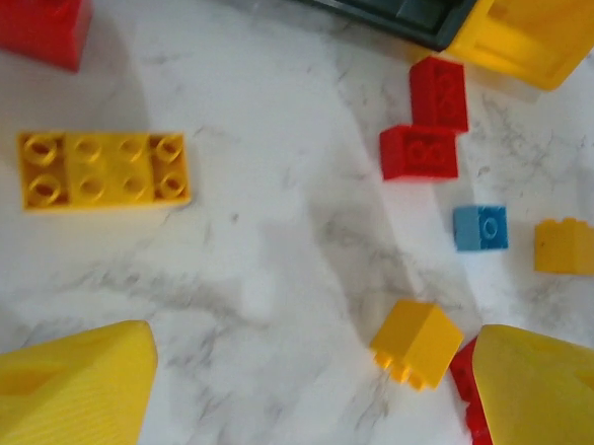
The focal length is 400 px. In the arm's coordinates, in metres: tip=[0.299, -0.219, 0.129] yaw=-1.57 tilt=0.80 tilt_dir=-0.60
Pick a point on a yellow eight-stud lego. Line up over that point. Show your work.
Yellow eight-stud lego: at (102, 169)
Spot straight below the gripper: (197, 304)
Gap right in the picture ~ -0.045 m
Gap up in the picture ~ 0.058 m
Picture right, in the arm's axes = (cos(yaw), sin(yaw)) = (cos(-1.57), sin(-1.57)) = (0.001, -1.000)
Picture up, in the arm's axes = (-sin(yaw), cos(yaw)) = (1.000, 0.001)
Move = gap right * picture right + gap up * picture up = -0.045 * (0.001, -1.000) + 0.058 * (1.000, 0.001) = (0.058, 0.045) m
New position = tip + move = (0.299, -0.219) + (0.058, 0.045) = (0.357, -0.174) m
Distance to move = sqrt(0.058**2 + 0.045**2) = 0.073 m
Lined up to begin with (within 0.02 m)? 0.073 >= 0.02, so no
